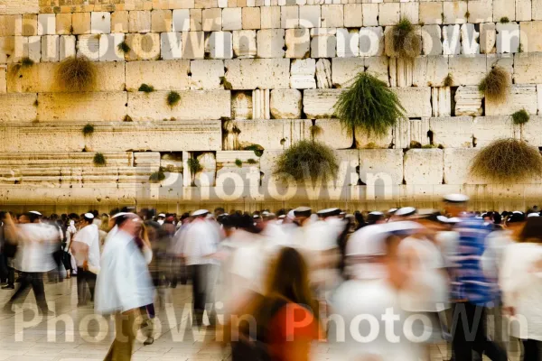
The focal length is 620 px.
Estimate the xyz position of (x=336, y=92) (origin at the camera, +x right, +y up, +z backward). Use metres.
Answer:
(1.38, 1.85, -13.05)

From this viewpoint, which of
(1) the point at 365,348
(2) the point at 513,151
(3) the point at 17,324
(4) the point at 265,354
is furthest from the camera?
(2) the point at 513,151

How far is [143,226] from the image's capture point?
5.45 metres

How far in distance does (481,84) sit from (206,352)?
962 centimetres

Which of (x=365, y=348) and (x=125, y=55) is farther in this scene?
(x=125, y=55)

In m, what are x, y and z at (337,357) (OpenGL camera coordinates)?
(0.59, -1.58, -5.54)

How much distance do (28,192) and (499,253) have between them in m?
10.8

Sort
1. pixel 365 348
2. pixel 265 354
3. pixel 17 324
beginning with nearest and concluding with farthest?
pixel 265 354, pixel 365 348, pixel 17 324

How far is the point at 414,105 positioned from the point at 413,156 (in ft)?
3.58

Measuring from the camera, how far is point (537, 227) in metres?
4.04

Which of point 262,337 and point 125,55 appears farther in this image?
point 125,55

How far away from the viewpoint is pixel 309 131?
42.7 ft

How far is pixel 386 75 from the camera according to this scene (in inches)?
516

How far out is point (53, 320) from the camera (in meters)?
7.25

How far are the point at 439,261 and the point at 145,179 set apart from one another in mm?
9535

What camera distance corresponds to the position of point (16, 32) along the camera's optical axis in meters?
13.9

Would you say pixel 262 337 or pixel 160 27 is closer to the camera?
pixel 262 337

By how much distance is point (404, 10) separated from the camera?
43.2ft

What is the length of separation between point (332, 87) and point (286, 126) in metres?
1.28

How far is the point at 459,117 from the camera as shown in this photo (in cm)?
1286

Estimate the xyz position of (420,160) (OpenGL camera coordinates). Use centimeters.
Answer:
(309, 42, -1284)

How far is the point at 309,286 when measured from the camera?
9.03 feet

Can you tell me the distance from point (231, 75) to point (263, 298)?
430 inches
